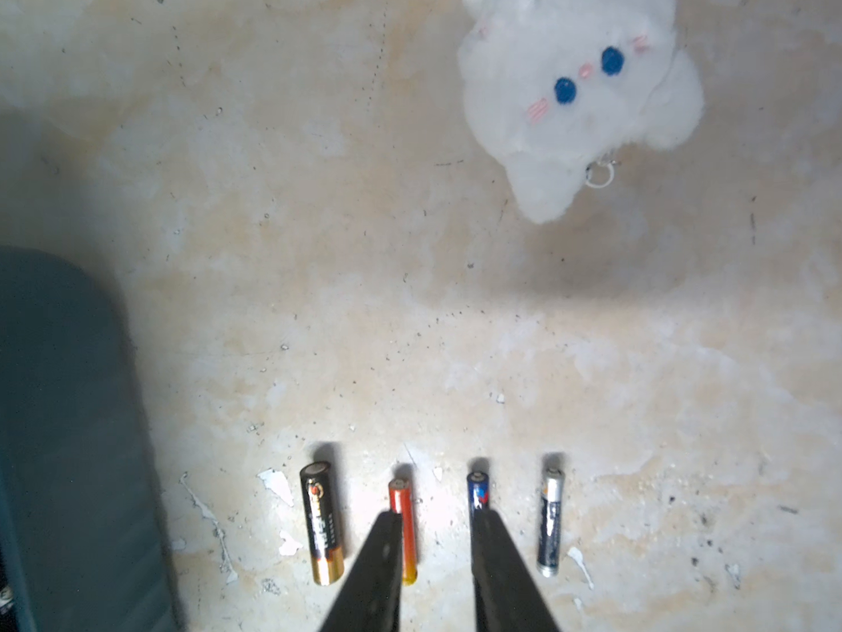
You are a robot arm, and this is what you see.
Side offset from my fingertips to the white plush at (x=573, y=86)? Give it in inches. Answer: Estimate: 1.7 inches to the right.
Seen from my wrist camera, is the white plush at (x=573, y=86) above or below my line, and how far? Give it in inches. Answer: Go 3.7 inches up.
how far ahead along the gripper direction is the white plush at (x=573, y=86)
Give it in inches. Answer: The white plush at (x=573, y=86): 2.9 inches.
